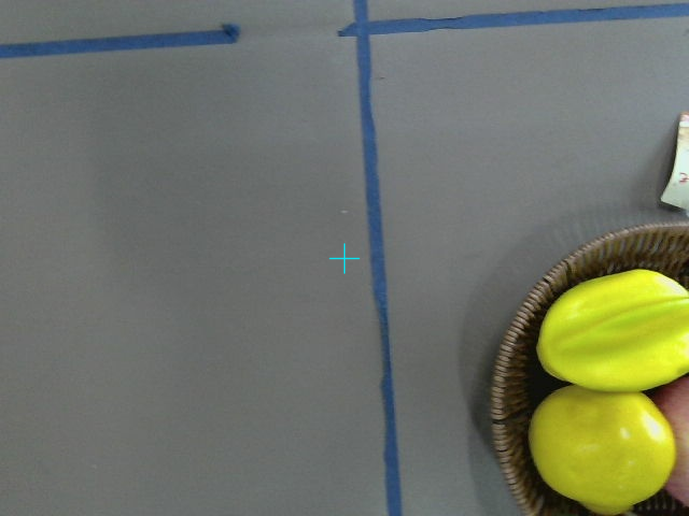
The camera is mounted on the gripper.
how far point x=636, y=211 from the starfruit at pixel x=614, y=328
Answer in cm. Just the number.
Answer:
11.9
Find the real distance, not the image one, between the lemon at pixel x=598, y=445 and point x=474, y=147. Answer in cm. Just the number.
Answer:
20.6
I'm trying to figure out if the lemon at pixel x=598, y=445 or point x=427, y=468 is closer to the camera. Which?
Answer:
lemon at pixel x=598, y=445
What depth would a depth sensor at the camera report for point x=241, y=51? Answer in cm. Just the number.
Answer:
35.4
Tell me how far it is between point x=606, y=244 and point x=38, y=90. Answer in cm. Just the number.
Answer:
39.5
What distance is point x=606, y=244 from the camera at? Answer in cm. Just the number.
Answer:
31.1
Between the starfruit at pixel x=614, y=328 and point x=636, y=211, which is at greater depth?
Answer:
point x=636, y=211
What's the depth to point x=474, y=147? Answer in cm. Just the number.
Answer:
35.6
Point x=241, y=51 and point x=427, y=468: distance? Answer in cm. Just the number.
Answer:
32.1
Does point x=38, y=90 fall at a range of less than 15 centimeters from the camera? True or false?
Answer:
false
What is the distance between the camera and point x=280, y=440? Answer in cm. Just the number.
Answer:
34.2
